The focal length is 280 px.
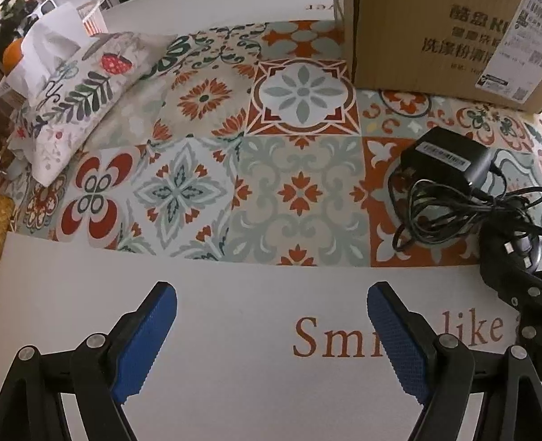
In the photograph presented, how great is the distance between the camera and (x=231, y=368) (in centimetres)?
15.3

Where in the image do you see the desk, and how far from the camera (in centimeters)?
(230, 311), 16.6 centimeters

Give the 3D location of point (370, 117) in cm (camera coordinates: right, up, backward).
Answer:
(8.1, 8.3, -20.4)

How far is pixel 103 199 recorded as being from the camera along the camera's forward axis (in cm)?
21.3

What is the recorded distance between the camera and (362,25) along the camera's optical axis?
0.153 metres

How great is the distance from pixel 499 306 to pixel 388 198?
0.116 meters

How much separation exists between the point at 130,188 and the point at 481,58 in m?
0.320

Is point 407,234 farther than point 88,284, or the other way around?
point 88,284

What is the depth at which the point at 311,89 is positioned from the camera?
8.79 inches

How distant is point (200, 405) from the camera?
145 millimetres

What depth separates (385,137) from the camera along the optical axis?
19.5 centimetres

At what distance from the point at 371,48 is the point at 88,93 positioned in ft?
0.891

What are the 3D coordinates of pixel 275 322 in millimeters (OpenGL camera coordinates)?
(2, -62, -160)

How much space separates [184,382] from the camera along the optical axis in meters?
0.152

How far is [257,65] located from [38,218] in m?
0.289

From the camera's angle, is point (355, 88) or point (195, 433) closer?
point (195, 433)

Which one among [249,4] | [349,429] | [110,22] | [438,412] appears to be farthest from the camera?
[110,22]

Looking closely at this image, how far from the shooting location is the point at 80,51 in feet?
0.691
